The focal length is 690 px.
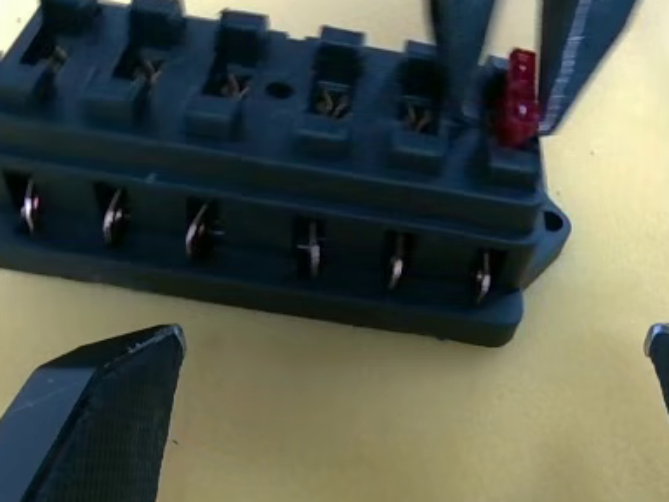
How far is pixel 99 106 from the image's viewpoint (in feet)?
0.361

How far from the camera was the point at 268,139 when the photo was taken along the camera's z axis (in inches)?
4.42

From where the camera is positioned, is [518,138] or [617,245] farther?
[617,245]

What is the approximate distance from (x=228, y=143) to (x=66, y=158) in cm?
2.8

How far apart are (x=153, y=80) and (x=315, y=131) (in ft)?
0.106

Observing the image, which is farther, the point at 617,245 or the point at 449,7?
the point at 617,245

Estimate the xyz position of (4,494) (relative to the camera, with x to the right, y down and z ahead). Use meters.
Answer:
(-0.029, 0.021, 0.059)

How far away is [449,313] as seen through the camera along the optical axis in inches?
4.63

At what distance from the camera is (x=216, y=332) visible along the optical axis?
124 mm

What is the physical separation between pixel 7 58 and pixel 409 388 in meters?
0.087

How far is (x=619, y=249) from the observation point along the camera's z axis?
0.138 meters

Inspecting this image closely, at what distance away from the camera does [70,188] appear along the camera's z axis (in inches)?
4.62

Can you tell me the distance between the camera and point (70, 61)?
12.0 cm

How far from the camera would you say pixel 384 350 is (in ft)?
0.403

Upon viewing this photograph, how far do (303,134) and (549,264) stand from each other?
5.8 centimetres

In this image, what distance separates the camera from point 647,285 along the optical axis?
13.2 centimetres

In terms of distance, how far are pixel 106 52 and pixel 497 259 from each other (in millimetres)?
76

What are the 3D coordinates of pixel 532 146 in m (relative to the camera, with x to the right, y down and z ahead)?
(0.032, -0.017, 0.109)

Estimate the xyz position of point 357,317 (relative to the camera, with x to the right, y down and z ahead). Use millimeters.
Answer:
(4, 12, 121)

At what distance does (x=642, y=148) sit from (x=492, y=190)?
6.8 cm
